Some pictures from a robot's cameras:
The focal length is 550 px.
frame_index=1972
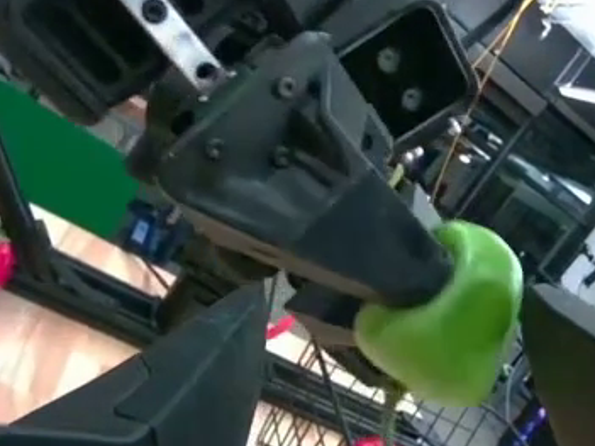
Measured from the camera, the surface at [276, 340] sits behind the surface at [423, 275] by 23.9 inches.
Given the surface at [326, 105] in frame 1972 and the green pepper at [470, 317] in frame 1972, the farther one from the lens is the surface at [326, 105] in frame 1972.
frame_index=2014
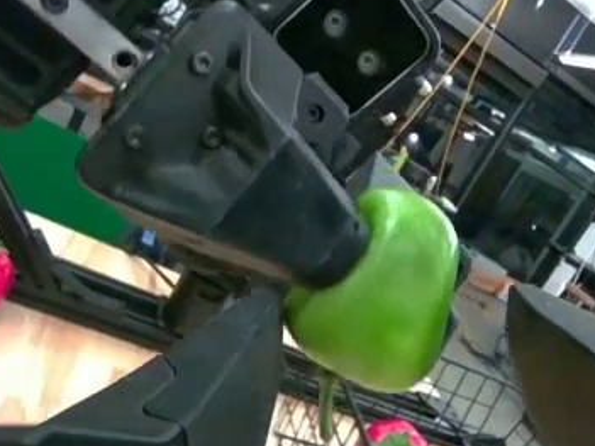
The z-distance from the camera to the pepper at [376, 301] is 3.7 inches.
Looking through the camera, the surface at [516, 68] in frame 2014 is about 181.3 inches away.
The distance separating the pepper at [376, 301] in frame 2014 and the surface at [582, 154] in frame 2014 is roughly 212.1 inches.
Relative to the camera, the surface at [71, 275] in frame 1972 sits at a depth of 21.1 inches.
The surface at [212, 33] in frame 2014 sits 5.3 inches from the camera.
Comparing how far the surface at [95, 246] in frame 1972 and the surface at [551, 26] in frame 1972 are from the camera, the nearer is the surface at [95, 246] in frame 1972.
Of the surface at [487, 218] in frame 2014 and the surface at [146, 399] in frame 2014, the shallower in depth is the surface at [146, 399] in frame 2014.
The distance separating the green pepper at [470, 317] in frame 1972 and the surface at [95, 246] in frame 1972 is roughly 25.2 inches.
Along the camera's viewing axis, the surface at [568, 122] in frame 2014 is 185.5 inches out.
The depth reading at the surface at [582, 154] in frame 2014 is 187.9 inches.
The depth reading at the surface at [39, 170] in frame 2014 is 56.1 inches.
